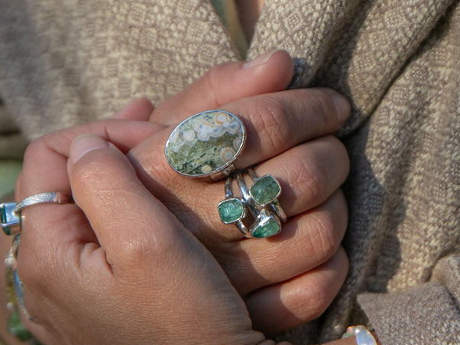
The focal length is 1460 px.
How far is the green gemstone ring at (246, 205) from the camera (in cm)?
49.6
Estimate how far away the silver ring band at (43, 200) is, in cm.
52.5
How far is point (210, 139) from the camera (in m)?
0.494
